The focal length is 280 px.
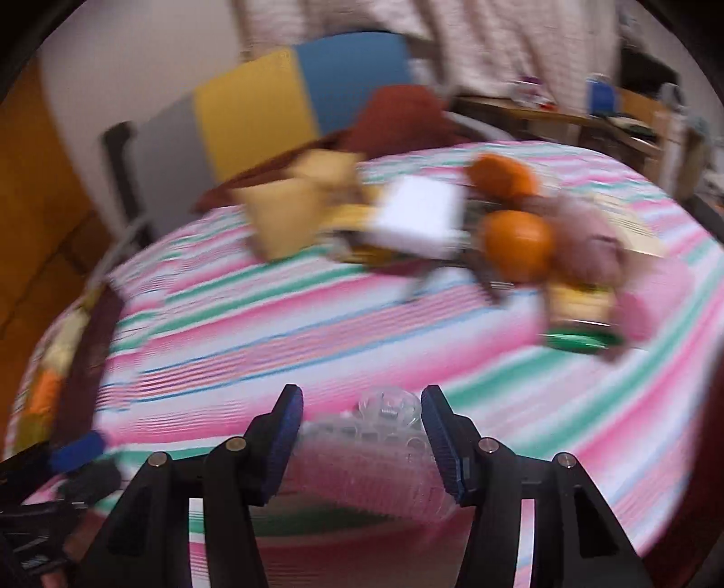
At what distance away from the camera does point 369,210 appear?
21.5cm

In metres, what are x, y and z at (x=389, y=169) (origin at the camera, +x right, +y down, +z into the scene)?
(0.043, -0.214, 0.361)

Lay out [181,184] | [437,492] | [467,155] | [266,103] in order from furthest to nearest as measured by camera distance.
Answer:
[181,184], [266,103], [467,155], [437,492]

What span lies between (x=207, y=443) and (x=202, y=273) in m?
0.206

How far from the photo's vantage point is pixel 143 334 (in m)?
0.238

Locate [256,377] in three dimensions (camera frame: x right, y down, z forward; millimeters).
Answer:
(-68, 40, 173)

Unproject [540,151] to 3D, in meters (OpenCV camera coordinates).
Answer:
(0.320, -0.295, 0.352)

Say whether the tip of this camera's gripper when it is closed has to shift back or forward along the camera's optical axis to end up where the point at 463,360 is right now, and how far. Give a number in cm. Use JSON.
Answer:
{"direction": "forward", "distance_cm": 2.2}

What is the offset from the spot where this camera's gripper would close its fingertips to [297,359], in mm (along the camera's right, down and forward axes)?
(-42, -9, 48)

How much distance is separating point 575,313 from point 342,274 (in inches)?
6.94

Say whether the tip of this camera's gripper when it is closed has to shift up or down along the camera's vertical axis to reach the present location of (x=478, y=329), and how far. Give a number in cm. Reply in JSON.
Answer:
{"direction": "up", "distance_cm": 2.9}

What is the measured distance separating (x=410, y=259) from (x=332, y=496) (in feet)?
0.592

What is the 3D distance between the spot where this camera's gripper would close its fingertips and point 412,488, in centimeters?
5.0

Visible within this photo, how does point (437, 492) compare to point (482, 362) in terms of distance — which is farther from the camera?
point (482, 362)

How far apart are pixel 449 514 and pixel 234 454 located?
9.4 centimetres

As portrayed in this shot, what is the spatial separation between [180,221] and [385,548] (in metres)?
1.152

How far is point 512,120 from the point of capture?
1.970ft

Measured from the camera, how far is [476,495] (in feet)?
0.197

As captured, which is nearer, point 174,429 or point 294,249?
point 174,429

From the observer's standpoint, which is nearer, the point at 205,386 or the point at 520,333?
the point at 520,333

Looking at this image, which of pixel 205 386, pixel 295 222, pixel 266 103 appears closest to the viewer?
pixel 205 386

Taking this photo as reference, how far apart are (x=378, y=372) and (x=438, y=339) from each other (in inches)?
1.65

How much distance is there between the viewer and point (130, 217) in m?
0.869

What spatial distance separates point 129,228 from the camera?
2.484 ft

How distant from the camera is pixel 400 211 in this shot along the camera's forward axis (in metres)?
0.191

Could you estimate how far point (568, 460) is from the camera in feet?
0.197

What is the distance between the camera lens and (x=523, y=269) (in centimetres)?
15.9
